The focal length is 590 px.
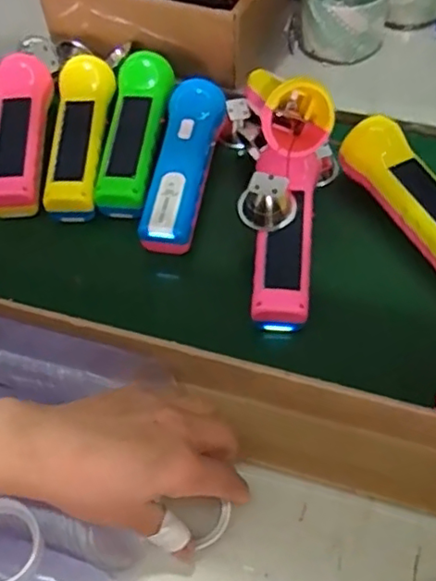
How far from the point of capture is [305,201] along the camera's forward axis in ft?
1.621

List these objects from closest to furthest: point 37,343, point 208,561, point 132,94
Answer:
point 208,561 → point 37,343 → point 132,94

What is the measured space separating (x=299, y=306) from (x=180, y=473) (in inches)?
7.22

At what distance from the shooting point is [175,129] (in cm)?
54.3

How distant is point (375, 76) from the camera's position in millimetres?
637

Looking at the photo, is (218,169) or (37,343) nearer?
(37,343)

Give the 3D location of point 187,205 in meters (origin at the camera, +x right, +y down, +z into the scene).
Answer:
(-0.026, -0.065, 0.505)

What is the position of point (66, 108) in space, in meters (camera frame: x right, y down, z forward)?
(-0.139, -0.160, 0.575)

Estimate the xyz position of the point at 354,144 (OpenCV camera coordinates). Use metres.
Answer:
(0.110, -0.114, 0.519)

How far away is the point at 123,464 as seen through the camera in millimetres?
290

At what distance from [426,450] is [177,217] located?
0.259 m

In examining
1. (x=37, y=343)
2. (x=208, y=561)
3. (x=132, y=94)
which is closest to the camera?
(x=208, y=561)

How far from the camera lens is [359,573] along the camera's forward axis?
1.108 feet

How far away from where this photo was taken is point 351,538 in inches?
13.87

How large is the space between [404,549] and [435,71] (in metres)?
0.477

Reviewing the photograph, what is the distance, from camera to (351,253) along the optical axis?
20.25 inches

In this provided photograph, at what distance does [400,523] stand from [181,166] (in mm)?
334

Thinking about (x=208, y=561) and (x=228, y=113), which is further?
(x=228, y=113)

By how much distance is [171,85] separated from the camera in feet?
1.899

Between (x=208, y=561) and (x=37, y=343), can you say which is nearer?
(x=208, y=561)

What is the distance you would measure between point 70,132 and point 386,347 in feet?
1.090

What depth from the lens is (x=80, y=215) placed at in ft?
1.727
